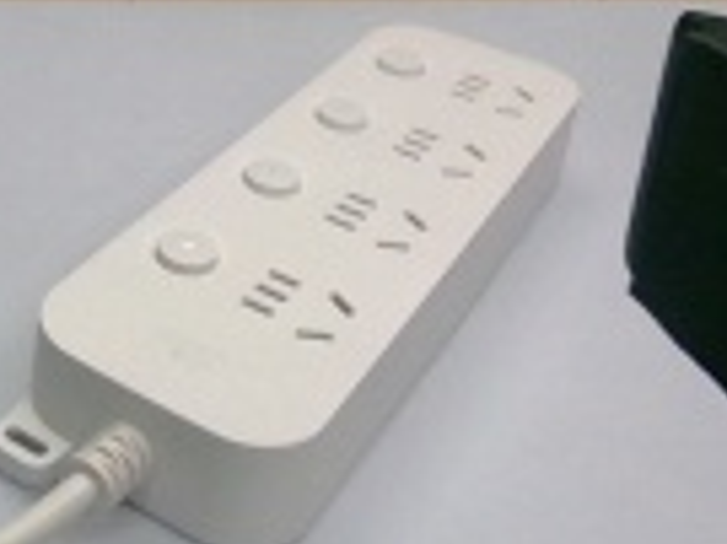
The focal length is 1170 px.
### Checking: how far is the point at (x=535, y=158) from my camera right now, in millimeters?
349 millimeters from the camera.

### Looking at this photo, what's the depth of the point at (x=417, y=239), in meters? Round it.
Somewhere near 0.30 meters.

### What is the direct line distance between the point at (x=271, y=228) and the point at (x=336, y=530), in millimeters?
74 millimeters or so.

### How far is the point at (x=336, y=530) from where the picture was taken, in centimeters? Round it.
The point at (x=336, y=530) sits about 26 centimeters away.

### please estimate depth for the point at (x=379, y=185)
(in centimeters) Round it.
Around 32 centimeters.

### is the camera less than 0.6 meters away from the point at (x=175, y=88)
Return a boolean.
true

